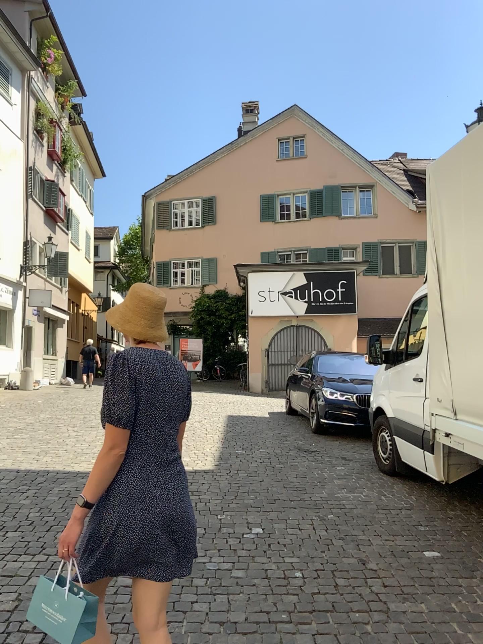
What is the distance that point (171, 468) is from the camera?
2021 mm

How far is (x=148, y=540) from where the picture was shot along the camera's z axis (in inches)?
74.3

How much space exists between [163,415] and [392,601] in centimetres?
217

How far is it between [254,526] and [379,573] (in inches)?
44.6

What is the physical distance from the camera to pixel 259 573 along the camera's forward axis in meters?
3.55

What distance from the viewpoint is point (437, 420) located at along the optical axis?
454cm

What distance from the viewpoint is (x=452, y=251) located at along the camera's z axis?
4.39 m

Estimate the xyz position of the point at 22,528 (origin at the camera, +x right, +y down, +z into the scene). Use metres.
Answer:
(-1.62, 1.54, 3.97)

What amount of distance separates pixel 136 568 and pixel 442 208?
3.70 metres

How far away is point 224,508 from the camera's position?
4.74 metres

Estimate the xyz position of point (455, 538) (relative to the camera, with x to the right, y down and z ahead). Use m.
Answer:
(1.67, 1.71, 4.21)

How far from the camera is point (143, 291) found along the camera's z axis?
6.68ft

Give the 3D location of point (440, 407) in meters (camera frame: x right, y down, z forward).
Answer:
(1.66, 0.73, 4.51)

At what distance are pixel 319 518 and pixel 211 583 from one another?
1441mm

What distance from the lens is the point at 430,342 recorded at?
464 cm

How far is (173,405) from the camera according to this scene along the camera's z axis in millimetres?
2041

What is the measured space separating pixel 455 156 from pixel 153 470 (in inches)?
145
